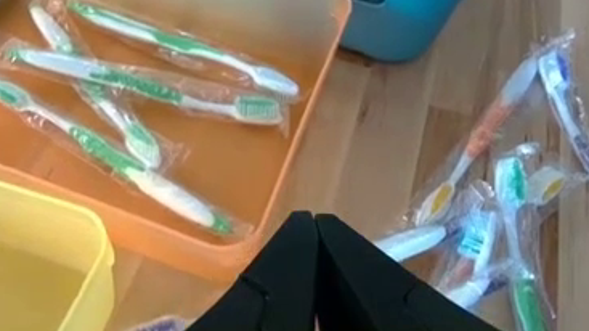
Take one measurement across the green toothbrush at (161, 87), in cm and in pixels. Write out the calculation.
True size ≈ 19.2 cm
Endpoints: (5, 52), (283, 115)
Size in the image = √((283 − 5)² + (115 − 52)²) = 285 px
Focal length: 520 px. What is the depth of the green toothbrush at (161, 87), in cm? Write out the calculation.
Distance from the camera = focal length × true size / size in the image = 520 × 19.2 / 285 = 35.0 cm
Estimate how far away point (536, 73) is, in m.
0.365
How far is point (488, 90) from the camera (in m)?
0.362
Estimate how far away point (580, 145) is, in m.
0.332
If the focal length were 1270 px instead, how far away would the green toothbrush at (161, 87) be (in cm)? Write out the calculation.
Distance from the camera = focal length × true size / size in the image = 1270 × 19.2 / 285 = 85.6 cm
